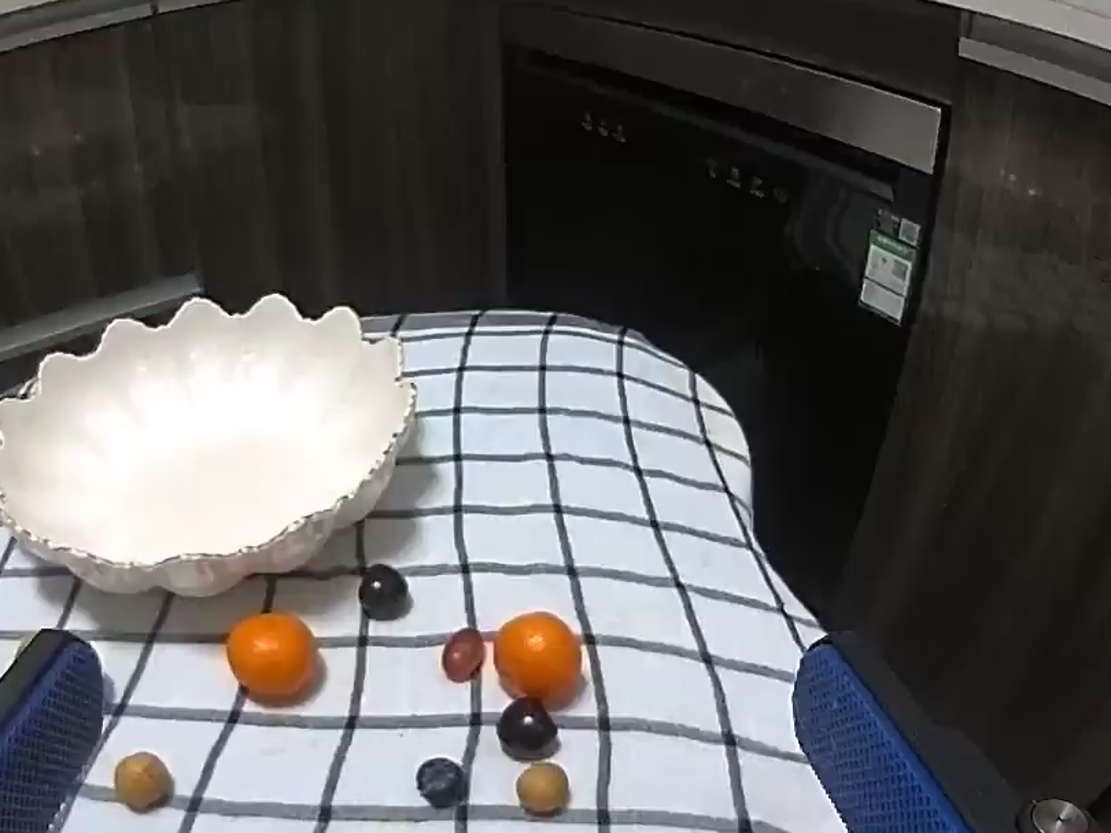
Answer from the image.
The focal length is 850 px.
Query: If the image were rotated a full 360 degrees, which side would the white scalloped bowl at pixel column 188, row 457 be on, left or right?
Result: left
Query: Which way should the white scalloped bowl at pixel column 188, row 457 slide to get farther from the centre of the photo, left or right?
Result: left
